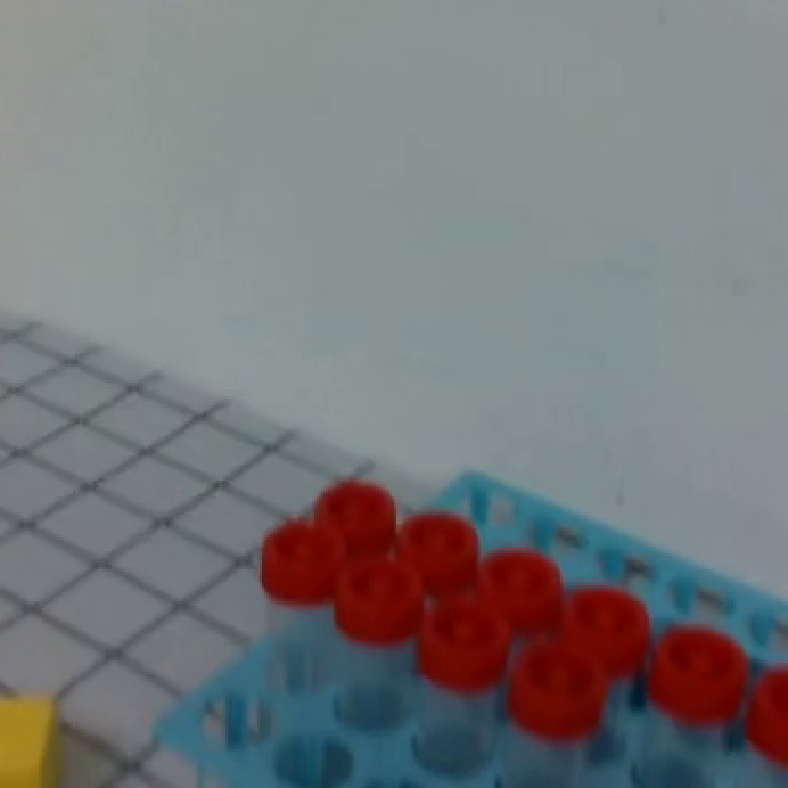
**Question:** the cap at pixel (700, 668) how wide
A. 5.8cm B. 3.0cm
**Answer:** B

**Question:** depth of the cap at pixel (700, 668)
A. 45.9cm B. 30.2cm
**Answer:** A

